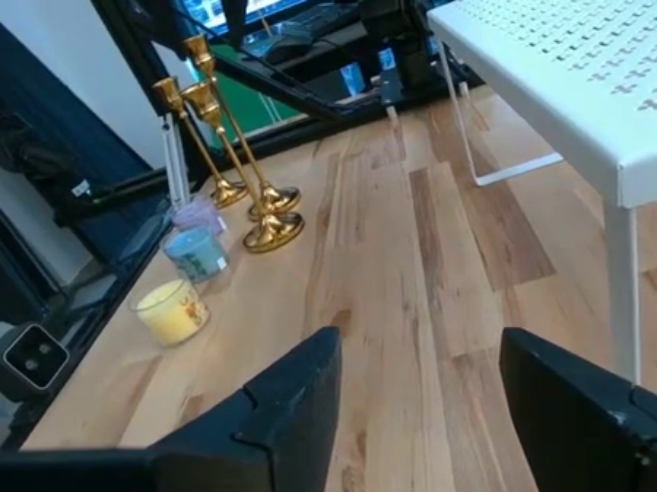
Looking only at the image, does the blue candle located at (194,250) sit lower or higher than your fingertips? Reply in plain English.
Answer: In the image, the blue candle located at (194,250) appears higher than the fingertips.
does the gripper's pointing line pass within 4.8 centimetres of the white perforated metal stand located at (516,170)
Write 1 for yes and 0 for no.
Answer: 0
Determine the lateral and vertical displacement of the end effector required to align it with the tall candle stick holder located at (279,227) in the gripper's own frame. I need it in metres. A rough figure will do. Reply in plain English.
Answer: Aligning the claw with the tall candle stick holder located at (279,227) in the gripper's own frame takes 0.12 metres to the left and 0.08 metres down.
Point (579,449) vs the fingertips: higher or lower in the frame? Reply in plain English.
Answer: Point (579,449) is lower in the frame.
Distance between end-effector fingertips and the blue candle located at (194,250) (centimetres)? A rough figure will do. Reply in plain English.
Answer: The separation between the fingertips and the blue candle located at (194,250) measures 40 centimetres.
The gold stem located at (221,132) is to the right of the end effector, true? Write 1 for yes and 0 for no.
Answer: 0
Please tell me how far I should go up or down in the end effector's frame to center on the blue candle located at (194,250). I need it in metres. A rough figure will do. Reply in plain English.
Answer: The TCP, moving up or down in the gripper's frame to center on the blue candle located at (194,250), needs to go 0.09 metres down.
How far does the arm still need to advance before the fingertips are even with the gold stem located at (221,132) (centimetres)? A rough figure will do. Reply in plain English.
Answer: In the pointing direction, the distance still to close between the jaws and the gold stem located at (221,132) is 35 centimetres.
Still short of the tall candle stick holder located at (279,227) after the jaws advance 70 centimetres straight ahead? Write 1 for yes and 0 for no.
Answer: 0
